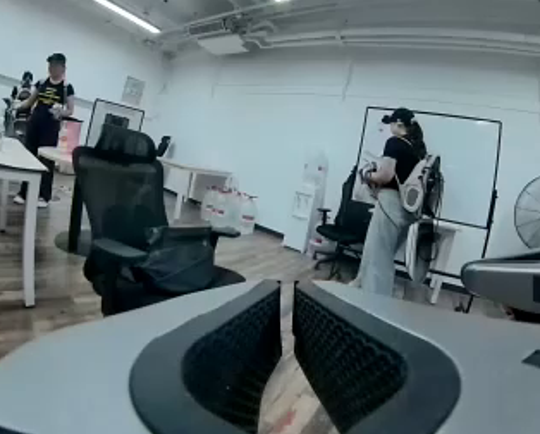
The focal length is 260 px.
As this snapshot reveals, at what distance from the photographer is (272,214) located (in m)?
3.906

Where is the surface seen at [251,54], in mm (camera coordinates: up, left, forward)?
(2909, 371, 4088)

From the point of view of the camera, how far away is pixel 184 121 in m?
5.033

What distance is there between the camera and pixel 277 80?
12.491 feet

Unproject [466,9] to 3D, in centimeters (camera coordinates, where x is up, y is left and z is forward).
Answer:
(253.3, -258.6, 210.7)

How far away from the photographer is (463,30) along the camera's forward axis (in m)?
1.850

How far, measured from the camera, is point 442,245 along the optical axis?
224.7 cm

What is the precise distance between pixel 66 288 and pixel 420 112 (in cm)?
299.0

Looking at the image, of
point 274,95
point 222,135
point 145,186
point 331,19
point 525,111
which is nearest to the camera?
point 145,186

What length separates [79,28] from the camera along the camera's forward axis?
352.4 cm

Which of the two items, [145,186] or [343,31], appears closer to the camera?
[145,186]

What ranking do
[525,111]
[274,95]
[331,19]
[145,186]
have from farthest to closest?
[274,95]
[331,19]
[525,111]
[145,186]

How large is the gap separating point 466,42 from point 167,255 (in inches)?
130.02

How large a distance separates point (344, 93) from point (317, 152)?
924 mm

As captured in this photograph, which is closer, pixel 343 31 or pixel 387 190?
pixel 387 190

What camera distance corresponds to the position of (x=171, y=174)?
5.303 m

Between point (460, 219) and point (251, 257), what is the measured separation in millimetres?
2074

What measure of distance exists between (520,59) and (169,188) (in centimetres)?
631.5

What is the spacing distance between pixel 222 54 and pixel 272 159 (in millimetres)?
2435

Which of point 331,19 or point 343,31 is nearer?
point 343,31

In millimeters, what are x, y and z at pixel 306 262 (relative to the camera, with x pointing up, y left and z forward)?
(-538, -423, 3073)

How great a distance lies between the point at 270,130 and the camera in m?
3.895

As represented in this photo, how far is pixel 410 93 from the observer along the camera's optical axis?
2741mm
